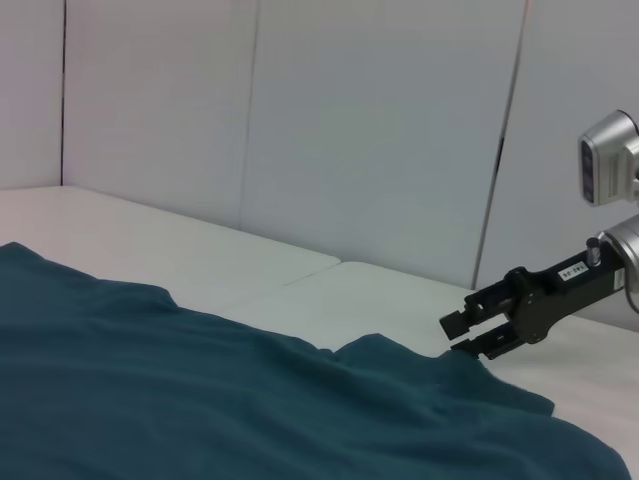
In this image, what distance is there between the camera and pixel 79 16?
107.1 cm

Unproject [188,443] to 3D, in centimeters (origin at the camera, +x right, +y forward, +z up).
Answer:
(-8.0, 39.1, -12.7)

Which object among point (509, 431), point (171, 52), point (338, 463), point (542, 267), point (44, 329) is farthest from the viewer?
point (171, 52)

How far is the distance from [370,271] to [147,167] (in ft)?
1.513

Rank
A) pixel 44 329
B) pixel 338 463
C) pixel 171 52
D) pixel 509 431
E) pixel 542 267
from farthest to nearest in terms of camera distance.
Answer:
pixel 171 52 > pixel 542 267 > pixel 44 329 > pixel 509 431 > pixel 338 463

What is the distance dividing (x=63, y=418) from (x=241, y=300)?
0.941ft

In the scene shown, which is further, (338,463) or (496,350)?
(496,350)

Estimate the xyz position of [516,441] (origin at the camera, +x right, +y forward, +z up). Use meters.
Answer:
(0.143, 0.433, -0.139)

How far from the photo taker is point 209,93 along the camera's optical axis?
0.985 m

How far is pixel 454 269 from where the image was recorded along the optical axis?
847 millimetres

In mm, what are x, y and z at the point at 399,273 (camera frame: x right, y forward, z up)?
(124, 866, -42)

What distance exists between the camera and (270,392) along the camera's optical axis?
45.8 cm

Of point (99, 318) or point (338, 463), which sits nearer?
point (338, 463)

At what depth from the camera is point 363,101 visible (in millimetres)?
867

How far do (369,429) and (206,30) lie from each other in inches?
29.20

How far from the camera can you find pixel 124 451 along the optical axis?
1.230ft

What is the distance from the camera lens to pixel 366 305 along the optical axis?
2.334ft

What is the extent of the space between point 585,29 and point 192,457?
0.651 m

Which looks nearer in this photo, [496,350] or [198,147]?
[496,350]

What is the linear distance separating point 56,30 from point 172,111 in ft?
0.875

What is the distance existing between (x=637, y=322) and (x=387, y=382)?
0.436m

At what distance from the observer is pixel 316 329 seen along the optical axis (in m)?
0.618

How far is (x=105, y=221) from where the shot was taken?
0.931m
